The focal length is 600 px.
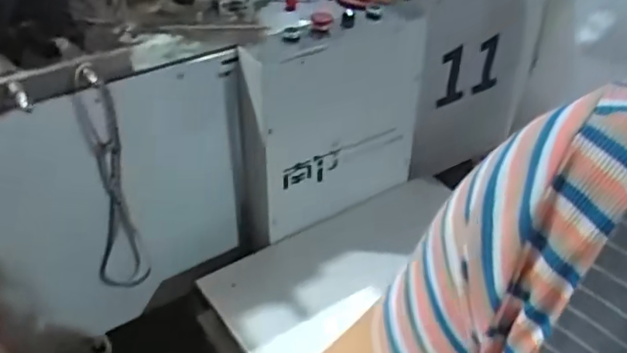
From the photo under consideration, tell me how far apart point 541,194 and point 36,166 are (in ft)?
2.618

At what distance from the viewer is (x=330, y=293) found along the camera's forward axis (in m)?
1.031

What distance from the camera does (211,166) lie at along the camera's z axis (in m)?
1.086

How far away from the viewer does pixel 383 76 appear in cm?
111.5

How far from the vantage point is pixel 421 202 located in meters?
1.370

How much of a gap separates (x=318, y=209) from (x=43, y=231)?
491mm

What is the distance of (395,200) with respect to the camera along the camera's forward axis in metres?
1.302

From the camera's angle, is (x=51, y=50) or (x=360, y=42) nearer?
(x=51, y=50)

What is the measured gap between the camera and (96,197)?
95.4 centimetres

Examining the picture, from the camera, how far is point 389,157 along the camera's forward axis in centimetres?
123.6

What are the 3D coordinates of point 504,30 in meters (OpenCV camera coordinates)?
(0.425, -0.325, 1.335)

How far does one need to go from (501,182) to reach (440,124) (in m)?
1.148

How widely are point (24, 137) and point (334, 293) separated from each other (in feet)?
1.783

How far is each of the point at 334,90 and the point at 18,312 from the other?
2.084 ft

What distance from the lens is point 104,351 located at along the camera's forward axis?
3.618 feet

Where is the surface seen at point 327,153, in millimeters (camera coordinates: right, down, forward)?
(25, -42, 1112)

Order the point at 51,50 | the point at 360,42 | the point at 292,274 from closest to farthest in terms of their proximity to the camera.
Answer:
the point at 51,50, the point at 360,42, the point at 292,274

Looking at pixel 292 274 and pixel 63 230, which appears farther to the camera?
pixel 292 274

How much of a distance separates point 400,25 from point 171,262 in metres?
0.604

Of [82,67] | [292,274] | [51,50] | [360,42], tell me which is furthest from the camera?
[292,274]

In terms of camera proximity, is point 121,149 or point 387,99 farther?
point 387,99

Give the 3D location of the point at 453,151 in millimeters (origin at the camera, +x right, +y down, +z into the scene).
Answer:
(343, -62, 1473)

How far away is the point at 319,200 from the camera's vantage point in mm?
1158
